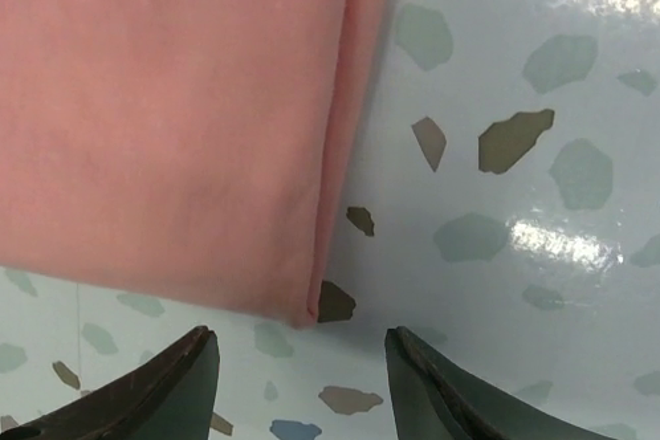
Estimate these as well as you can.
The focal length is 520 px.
depth from camera for the cloth near (118, 118)
A rough figure will do. About 126 mm.
how far left-right is the cloth near (118, 118) relative to the hand
A rough figure will do. It's 44 mm left.
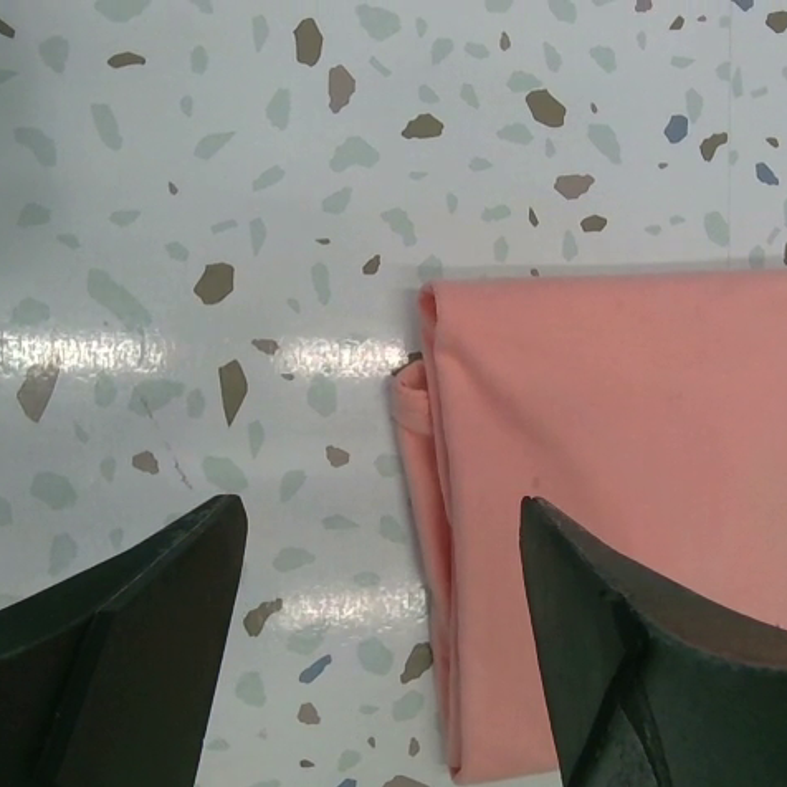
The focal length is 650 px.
depth from camera for the cloth near (708, 417)
A rough figure will do. About 294 mm.
how far left-right is the cloth near (708, 417) relative to the hand
A rough figure will do. It's 143 mm right.
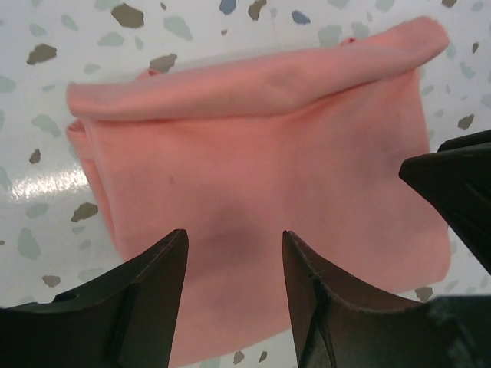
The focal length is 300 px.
depth from camera for the cloth near (235, 153)
A rough figure will do. About 199 mm.
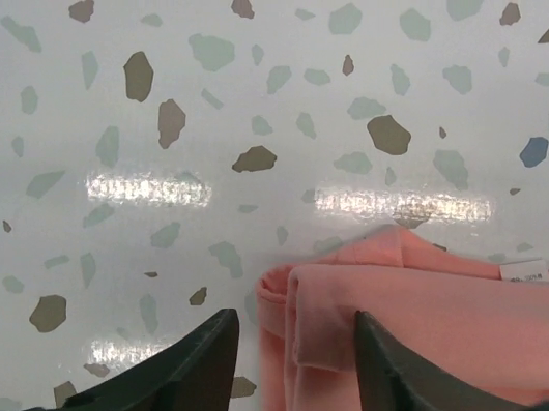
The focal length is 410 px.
depth from camera for the small white label near (530, 271)
A rough figure will do. About 197 mm.
